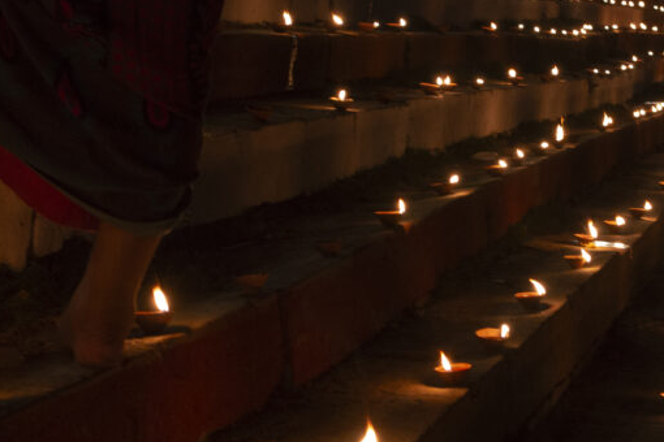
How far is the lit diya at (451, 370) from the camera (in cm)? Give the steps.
Edges: (436, 362), (469, 377)
Physical span ~ 8.8 cm
Apparent span = sqrt((469 - 436)**2 + (377 - 362)**2) = 36 px
Focal length ~ 1350 px
Depth = focal length * physical span / apparent span = 1350 * 8.8 / 36 = 330.0 cm
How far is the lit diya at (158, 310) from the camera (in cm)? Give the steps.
Edges: (156, 284), (156, 335)
Physical span ~ 10.2 cm
Apparent span = 335 - 284 = 51 px
Depth = focal length * physical span / apparent span = 1350 * 10.2 / 51 = 270.0 cm
